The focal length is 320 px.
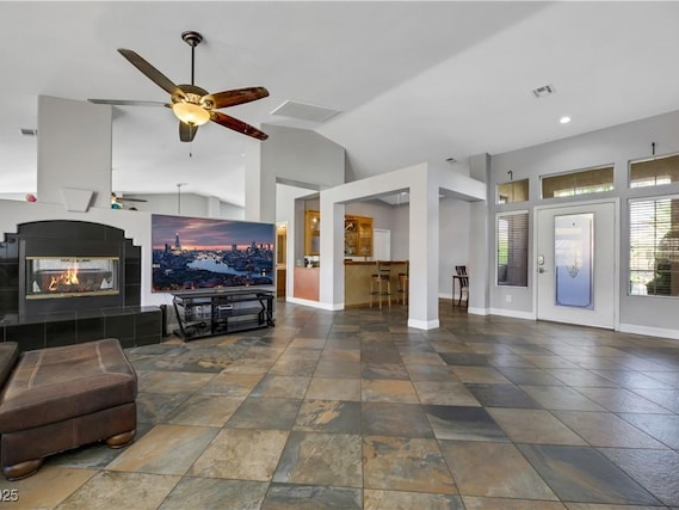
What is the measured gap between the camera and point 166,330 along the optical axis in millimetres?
4565

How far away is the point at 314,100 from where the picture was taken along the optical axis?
5.04 m

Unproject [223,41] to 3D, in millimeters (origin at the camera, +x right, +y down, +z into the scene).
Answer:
(-1243, -2293, 3382)

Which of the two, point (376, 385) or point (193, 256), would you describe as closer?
point (376, 385)

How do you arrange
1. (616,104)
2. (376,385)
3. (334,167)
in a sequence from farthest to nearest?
(334,167) → (616,104) → (376,385)

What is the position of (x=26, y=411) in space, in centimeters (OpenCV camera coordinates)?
(-157, 78, 156)

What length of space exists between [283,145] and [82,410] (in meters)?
5.40

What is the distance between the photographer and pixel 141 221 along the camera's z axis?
4.50m

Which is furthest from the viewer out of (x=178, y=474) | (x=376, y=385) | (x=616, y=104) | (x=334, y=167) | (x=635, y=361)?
(x=334, y=167)

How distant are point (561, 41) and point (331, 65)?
2.69m

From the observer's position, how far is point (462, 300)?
8.25 meters

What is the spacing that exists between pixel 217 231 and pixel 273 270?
1.25 m

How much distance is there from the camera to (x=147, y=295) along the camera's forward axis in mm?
4586

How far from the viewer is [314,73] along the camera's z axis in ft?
13.9

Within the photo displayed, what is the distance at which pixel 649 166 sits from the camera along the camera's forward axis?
15.6ft

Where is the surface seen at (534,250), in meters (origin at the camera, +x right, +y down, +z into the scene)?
(3.57, -0.09, 5.91)

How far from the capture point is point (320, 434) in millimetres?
2000

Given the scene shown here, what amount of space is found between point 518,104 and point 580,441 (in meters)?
4.68

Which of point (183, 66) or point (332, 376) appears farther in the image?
point (183, 66)

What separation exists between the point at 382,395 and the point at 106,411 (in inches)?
73.5

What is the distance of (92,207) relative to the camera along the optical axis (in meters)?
4.24

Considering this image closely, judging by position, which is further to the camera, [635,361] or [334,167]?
[334,167]

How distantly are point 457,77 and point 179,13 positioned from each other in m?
3.58
